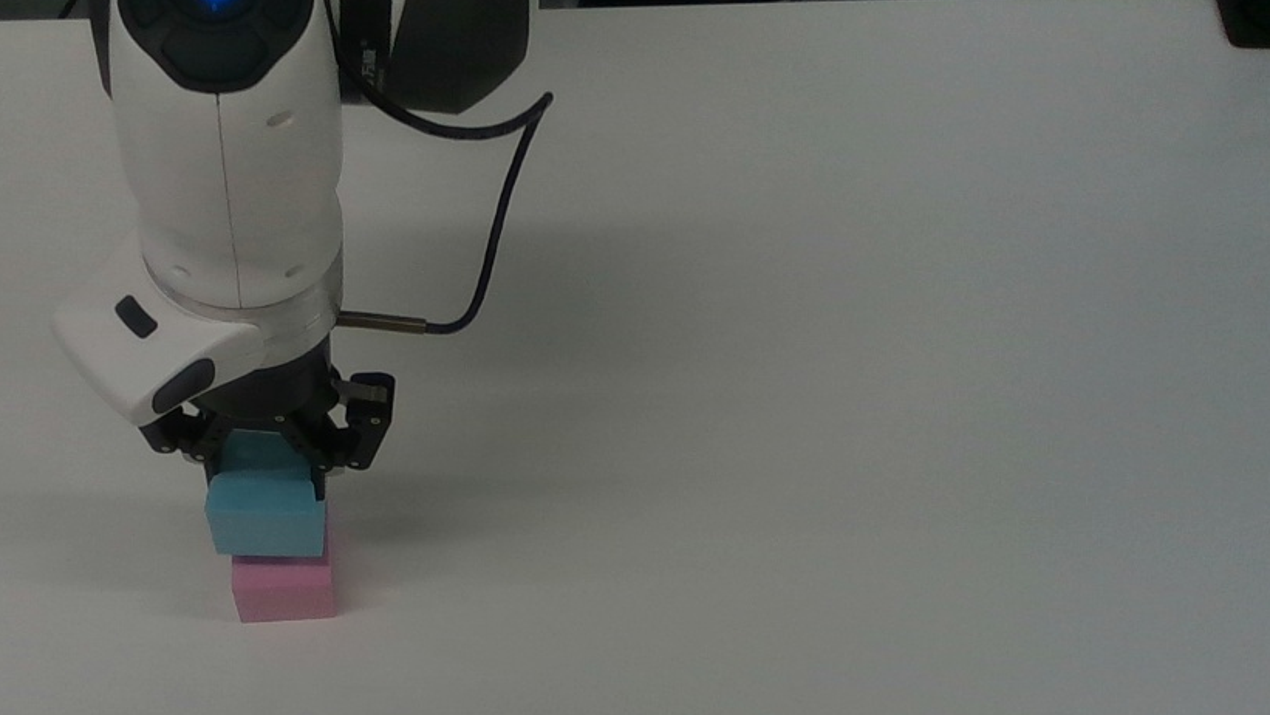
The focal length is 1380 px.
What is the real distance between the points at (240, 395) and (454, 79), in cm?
17.4
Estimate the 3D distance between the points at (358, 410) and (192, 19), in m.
0.270
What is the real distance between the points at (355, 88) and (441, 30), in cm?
4.7
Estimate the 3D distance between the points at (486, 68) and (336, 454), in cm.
24.5
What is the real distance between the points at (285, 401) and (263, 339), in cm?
6.7
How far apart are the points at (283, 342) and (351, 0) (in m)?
0.143
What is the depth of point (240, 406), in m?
0.651
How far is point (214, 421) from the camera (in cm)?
70.2
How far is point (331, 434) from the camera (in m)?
0.751
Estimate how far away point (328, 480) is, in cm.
77.7
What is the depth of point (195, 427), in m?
0.748
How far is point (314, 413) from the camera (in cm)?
70.3
